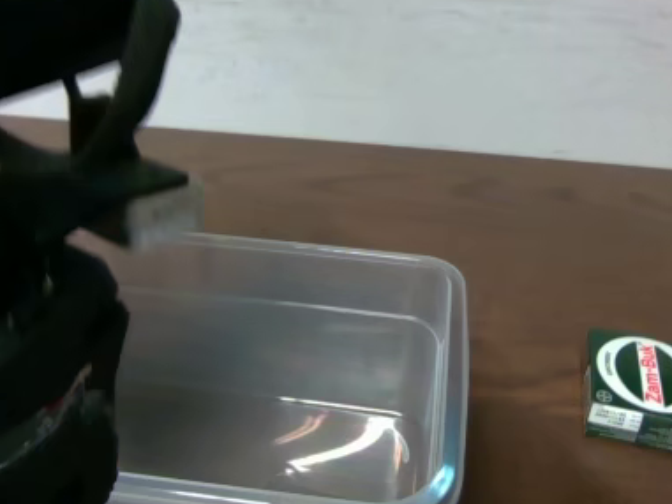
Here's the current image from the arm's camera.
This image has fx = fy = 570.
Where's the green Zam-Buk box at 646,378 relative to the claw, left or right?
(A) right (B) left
A
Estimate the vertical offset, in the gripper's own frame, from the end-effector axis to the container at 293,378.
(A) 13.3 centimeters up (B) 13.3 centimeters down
B
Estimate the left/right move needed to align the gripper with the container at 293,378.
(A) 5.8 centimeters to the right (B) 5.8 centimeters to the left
B
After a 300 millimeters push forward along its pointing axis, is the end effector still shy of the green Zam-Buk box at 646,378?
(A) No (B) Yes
A
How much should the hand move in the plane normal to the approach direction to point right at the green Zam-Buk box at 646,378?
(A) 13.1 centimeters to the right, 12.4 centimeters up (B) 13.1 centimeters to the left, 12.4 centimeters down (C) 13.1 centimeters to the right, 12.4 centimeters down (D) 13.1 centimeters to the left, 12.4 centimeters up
C
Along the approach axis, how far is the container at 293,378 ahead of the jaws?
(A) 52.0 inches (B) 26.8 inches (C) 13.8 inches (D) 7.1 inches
D
